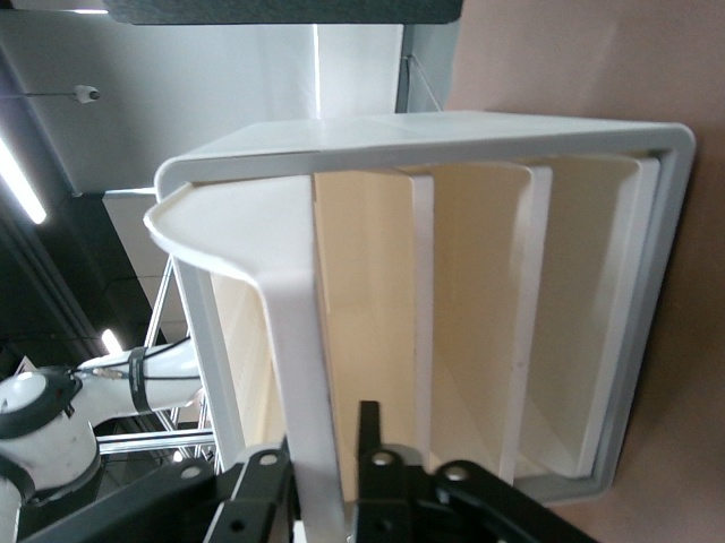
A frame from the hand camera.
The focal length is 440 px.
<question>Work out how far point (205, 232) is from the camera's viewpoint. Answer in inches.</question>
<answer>Approximately 5.3 in</answer>
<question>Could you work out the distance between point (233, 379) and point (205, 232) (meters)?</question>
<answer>Approximately 0.165 m</answer>
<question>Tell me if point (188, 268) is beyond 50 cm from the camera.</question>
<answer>No</answer>
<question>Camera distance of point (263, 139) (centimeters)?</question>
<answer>Approximately 29.0 cm</answer>
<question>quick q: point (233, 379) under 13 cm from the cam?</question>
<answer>No</answer>
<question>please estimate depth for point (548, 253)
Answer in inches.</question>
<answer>Approximately 11.8 in</answer>
